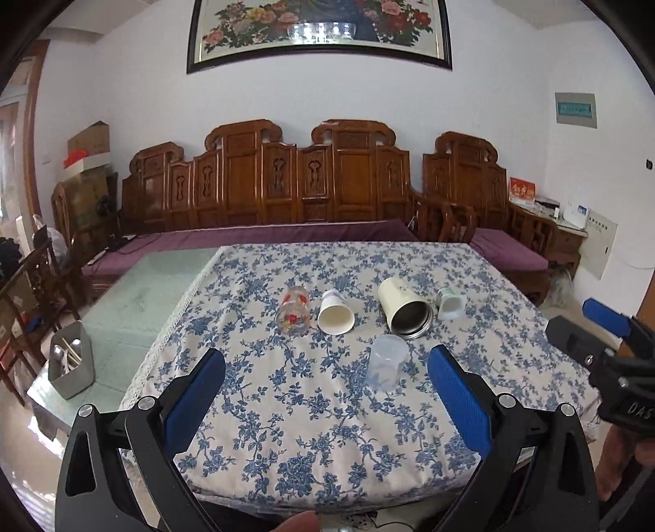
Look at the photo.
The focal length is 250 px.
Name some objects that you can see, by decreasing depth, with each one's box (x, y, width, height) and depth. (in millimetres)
- wooden sofa: [65, 119, 483, 176], 1449 mm
- wooden armchair: [423, 132, 134, 174], 1409 mm
- purple seat cushion: [470, 228, 78, 43], 1081 mm
- purple seat cushion: [82, 219, 335, 58], 1033 mm
- white paper cup: [436, 287, 31, 33], 512 mm
- clear glass cup: [276, 286, 35, 50], 502 mm
- white paper cup: [318, 289, 37, 46], 485 mm
- clear plastic cup: [366, 334, 43, 58], 348 mm

